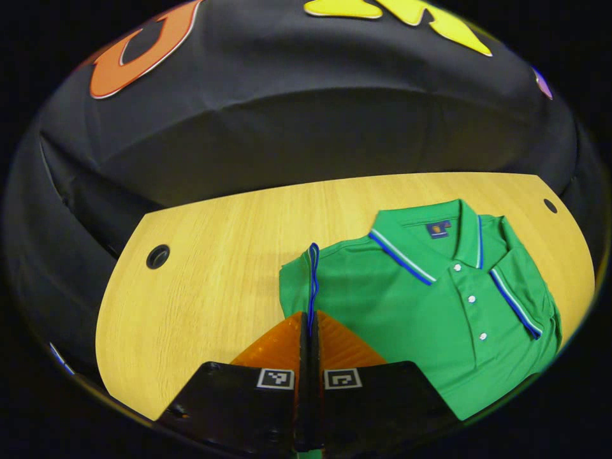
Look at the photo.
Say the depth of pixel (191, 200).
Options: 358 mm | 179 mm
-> 358 mm
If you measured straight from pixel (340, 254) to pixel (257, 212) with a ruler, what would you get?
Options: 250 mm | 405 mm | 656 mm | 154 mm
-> 154 mm
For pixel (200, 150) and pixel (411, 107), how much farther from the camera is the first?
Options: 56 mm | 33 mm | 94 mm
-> 56 mm
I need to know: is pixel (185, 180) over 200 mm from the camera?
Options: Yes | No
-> Yes
